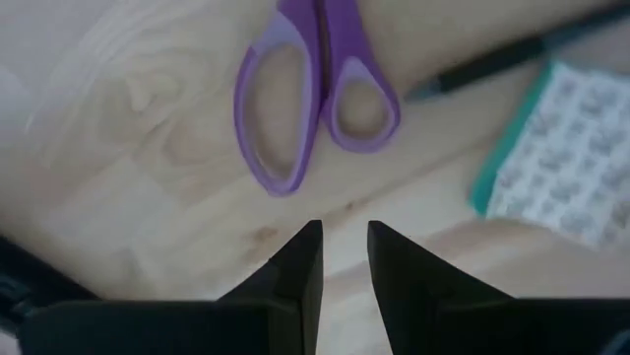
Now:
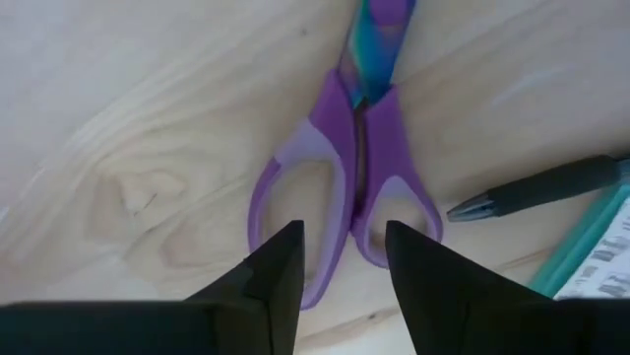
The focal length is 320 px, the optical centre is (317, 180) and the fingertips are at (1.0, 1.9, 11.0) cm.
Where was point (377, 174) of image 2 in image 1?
[338, 59]
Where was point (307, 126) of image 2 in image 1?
[278, 15]
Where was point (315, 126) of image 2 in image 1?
[284, 14]
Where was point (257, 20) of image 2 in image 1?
out of view
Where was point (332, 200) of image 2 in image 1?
[302, 88]
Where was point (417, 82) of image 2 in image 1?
out of view
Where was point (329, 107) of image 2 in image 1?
[294, 0]
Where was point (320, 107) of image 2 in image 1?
[286, 0]
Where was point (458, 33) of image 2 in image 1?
out of view
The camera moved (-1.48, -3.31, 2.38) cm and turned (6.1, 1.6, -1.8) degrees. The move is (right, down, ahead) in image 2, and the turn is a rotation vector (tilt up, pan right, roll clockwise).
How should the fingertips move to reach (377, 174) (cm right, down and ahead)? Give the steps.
Match in image 1: (338, 59)
Lens distortion: small
With the camera's turn undone = (338, 59) rotated by (-6.1, -1.6, 1.8) degrees = (332, 97)
Disparity in y = 97 - 174 = -77 px
Pixels from centre = 97 - 180 = -83 px
Depth = (focal length * move down - pixels from centre * move ahead) / disparity = (320 * (-3.31) - (-83) * 2.38) / (-77) = (-1059.2 - (-197.54)) / (-77) = -861.66 / (-77) = 11.2 cm
Right of the camera = (x - centre x) * depth / focal length = (377 - 317) * 11.2 / 320 = 2.1 cm
Down from the camera = (y - centre y) * depth / focal length = (174 - 180) * 11.2 / 320 = -0.2 cm
From the fingertips = (right, down, depth) - fingertips = (2.1, -0.2, 11.2) - (1.0, 1.9, 11.0) = (1.1, -2.1, 0.2) cm
Is that point where the fingertips would close? no
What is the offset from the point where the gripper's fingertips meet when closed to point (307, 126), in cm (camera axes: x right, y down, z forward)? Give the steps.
Match in image 1: (278, 15)
Lens distortion: small
With the camera's turn undone = (278, 15) rotated by (-6.1, -1.6, 1.8) degrees = (275, 54)
Disparity in y = 54 - 126 = -72 px
Pixels from centre = 54 - 180 = -126 px
Depth = (focal length * move down - pixels from centre * move ahead) / disparity = (320 * (-3.31) - (-126) * 2.38) / (-72) = (-1059.2 - (-299.88)) / (-72) = -759.32 / (-72) = 10.5 cm
Right of the camera = (x - centre x) * depth / focal length = (307 - 317) * 10.5 / 320 = -0.3 cm
Down from the camera = (y - centre y) * depth / focal length = (126 - 180) * 10.5 / 320 = -1.8 cm
From the fingertips = (right, down, depth) - fingertips = (-0.3, -1.8, 10.5) - (1.0, 1.9, 11.0) = (-1.3, -3.7, -0.5) cm
Is that point where the fingertips would close? no
